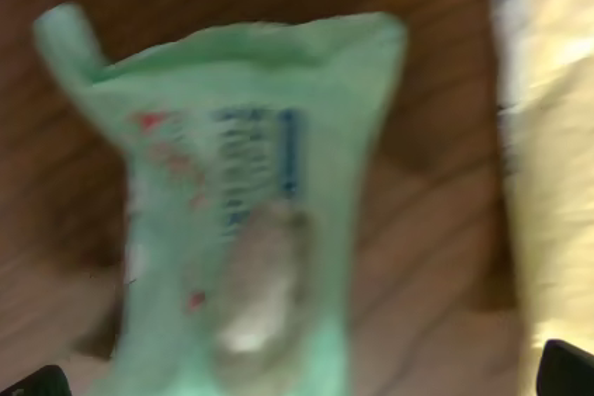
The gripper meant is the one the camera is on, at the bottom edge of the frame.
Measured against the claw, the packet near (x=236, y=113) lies left.
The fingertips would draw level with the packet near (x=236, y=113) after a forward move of 4 centimeters.
